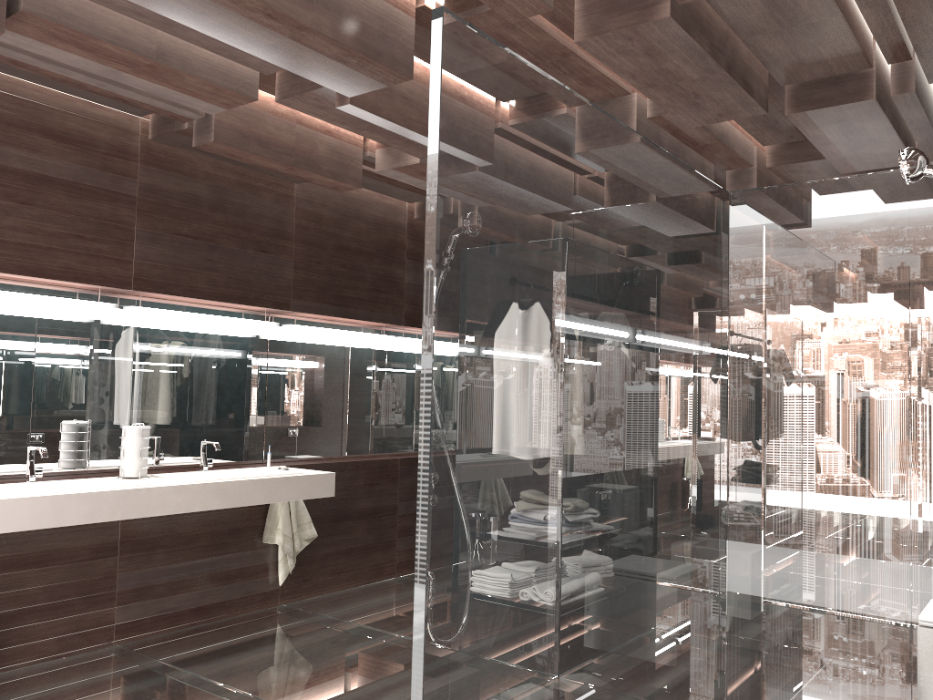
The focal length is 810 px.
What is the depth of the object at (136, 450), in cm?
391.9
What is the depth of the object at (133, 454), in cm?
392.7
